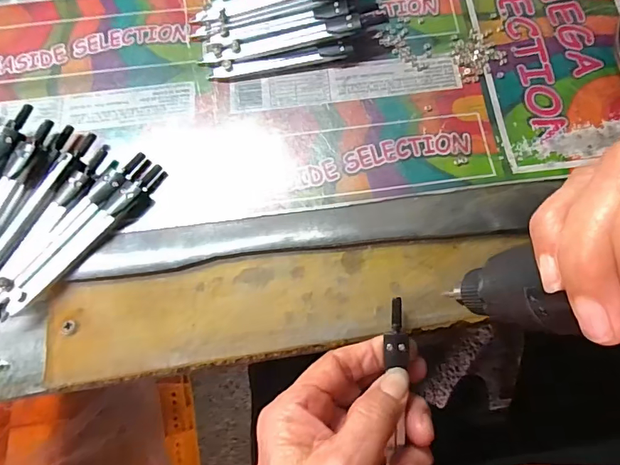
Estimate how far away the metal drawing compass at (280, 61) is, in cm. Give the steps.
Opposite edges: (209, 73), (352, 51)
Real span ~ 9.8 cm
Span in pixels = sqrt((352 - 209)**2 + (73 - 51)**2) = 145 px
Focal length ~ 440 px
Distance from the camera = focal length * real span / span in pixels = 440 * 9.8 / 145 = 29.7 cm
